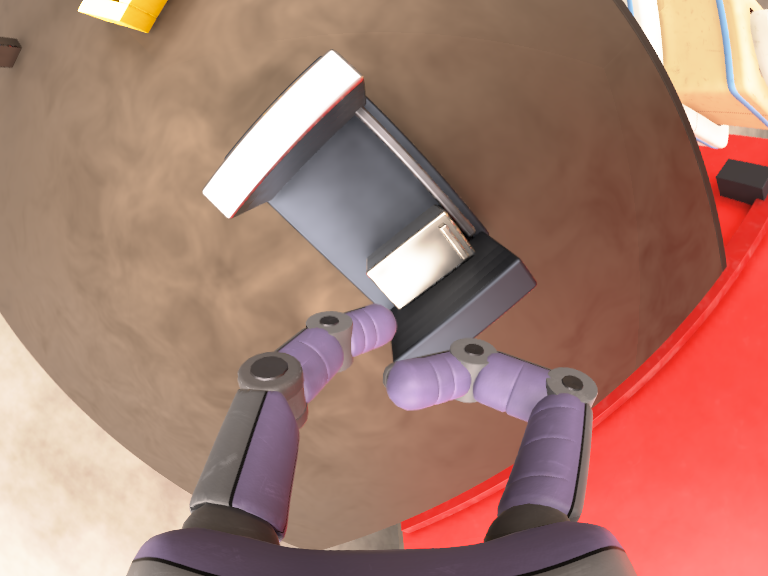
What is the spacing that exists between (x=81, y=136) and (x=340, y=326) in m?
0.272

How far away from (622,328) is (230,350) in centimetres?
34.7

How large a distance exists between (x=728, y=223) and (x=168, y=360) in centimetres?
119.6

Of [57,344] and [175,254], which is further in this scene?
[57,344]

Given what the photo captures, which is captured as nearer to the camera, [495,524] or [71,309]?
[495,524]

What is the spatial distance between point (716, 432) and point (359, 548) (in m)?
1.272

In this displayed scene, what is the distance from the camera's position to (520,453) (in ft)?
0.223

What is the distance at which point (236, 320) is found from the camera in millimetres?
228

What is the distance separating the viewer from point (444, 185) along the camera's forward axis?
0.556 feet

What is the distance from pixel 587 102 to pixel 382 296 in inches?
7.88

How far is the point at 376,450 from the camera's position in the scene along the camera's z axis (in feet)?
0.942

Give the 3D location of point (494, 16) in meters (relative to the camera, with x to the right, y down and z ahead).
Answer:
(0.072, -0.176, 0.151)

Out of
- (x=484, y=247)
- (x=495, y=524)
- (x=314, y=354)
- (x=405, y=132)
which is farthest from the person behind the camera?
(x=405, y=132)

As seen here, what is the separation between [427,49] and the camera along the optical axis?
0.531 feet

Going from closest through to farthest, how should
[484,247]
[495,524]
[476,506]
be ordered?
[495,524], [484,247], [476,506]

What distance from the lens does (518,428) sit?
0.286 m

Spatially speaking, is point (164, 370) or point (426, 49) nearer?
point (426, 49)

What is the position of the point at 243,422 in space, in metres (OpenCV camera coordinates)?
(-0.032, 0.031, 0.066)

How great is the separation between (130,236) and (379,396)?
0.791 feet

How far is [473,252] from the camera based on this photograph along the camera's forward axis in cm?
15.8

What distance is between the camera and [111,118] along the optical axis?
0.161 m

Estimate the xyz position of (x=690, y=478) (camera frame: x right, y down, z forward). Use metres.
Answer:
(0.539, 0.335, 0.316)

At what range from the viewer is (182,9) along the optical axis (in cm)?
13.6
